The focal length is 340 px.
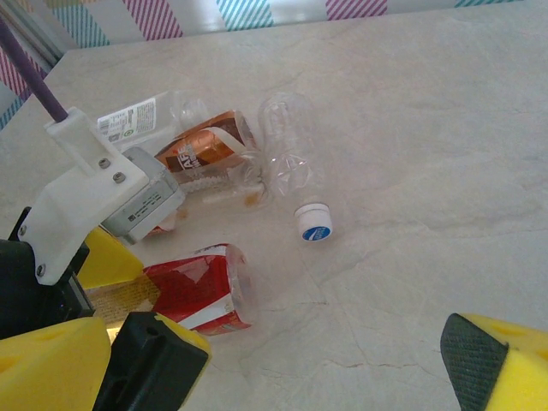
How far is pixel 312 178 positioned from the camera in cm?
29.8

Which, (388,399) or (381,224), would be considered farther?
(381,224)

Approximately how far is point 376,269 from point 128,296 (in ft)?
0.694

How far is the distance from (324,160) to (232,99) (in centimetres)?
17.9

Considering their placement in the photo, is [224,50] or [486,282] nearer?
[486,282]

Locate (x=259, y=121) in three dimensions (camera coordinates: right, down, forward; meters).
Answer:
(-0.011, -0.093, 0.366)

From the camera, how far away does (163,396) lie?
16.5 centimetres

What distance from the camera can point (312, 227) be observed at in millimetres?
285

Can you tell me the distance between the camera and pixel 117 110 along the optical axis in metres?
0.535

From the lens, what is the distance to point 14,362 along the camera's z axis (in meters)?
0.068

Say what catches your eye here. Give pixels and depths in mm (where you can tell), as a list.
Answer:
- white-labelled bottle [137,118]: 421 mm
- red-labelled bottle [201,291]: 259 mm
- orange-brown bottle [205,152]: 355 mm
- clear bottle [287,141]
- blue-and-white cap [315,223]: 285 mm

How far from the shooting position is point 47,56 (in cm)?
71.7

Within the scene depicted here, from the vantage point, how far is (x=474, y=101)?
36.0 centimetres

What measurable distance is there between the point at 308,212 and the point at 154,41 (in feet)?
1.709

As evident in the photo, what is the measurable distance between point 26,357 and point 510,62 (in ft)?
1.581

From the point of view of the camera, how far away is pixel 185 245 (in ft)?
1.188

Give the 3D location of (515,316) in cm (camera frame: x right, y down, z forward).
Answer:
(18.3, 8.2, 24.9)

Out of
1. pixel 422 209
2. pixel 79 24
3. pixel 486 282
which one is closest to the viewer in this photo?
pixel 486 282
